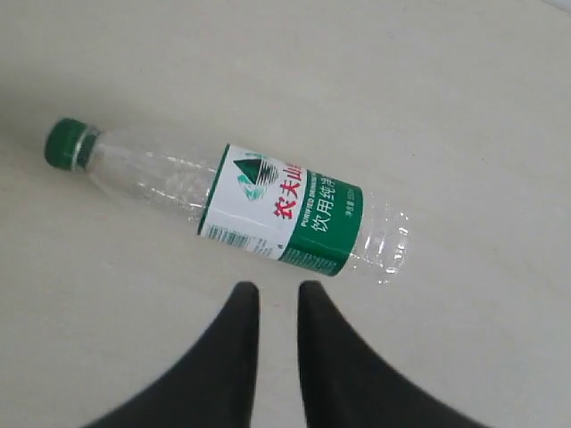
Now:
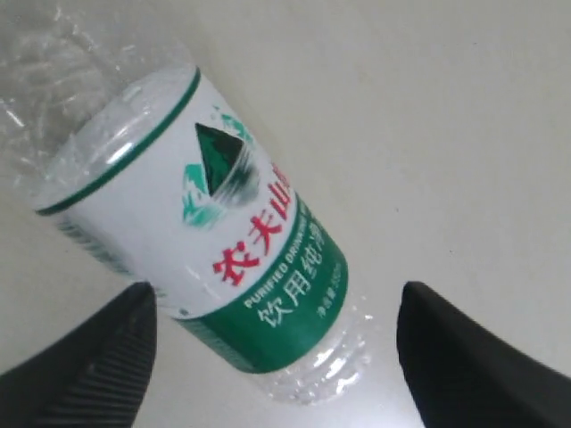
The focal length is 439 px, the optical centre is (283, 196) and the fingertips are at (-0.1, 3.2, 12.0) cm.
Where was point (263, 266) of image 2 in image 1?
[299, 203]
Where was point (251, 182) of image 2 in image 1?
[272, 172]
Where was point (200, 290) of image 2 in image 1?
[278, 229]
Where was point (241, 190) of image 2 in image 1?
[268, 176]
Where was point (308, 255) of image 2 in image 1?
[323, 190]
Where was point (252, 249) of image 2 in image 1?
[288, 198]
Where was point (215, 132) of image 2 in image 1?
[243, 160]
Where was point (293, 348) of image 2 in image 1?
[346, 239]
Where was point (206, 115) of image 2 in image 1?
[236, 156]
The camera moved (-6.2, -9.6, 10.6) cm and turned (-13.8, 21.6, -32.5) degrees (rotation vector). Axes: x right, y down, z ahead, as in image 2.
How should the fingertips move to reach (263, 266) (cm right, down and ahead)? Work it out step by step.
Match in image 1: (299, 203)
Lens distortion: small
Without the rotation = (299, 203) rotated by (13.8, -21.6, 32.5) degrees = (159, 57)
Parallax in y = 57 - 266 = -209 px
Pixels from centre = 57 - 196 = -139 px
Depth = (focal length × move down - pixels from centre × move ahead) / parallax = (439 × (-9.6) - (-139) × 10.6) / (-209) = (-4214.4 - (-1473.4)) / (-209) = -2741 / (-209) = 13.1 cm
Right of the camera = (x - centre x) × depth / focal length = (263 - 283) × 13.1 / 439 = -0.6 cm
Down from the camera = (y - centre y) × depth / focal length = (266 - 196) × 13.1 / 439 = 2.1 cm
Offset = (right, down, depth) - fingertips = (-0.6, 2.1, 13.1) - (-0.1, 3.2, 12.0) = (-0.5, -1.1, 1.1) cm
Would the fingertips close on that exact spot? maybe
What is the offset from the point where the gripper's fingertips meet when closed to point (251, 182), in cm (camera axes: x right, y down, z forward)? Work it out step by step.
Match in image 1: (272, 172)
Lens distortion: small
Without the rotation = (272, 172) rotated by (13.8, -21.6, 32.5) degrees = (150, 8)
Parallax in y = 8 - 182 = -174 px
Pixels from centre = 8 - 196 = -188 px
Depth = (focal length × move down - pixels from centre × move ahead) / parallax = (439 × (-9.6) - (-188) × 10.6) / (-174) = (-4214.4 - (-1992.8)) / (-174) = -2221.6 / (-174) = 12.8 cm
Right of the camera = (x - centre x) × depth / focal length = (251 - 283) × 12.8 / 439 = -0.9 cm
Down from the camera = (y - centre y) × depth / focal length = (182 - 196) × 12.8 / 439 = -0.4 cm
Offset = (right, down, depth) - fingertips = (-0.9, -0.4, 12.8) - (-0.1, 3.2, 12.0) = (-0.8, -3.6, 0.8) cm
Would the fingertips close on that exact spot? no
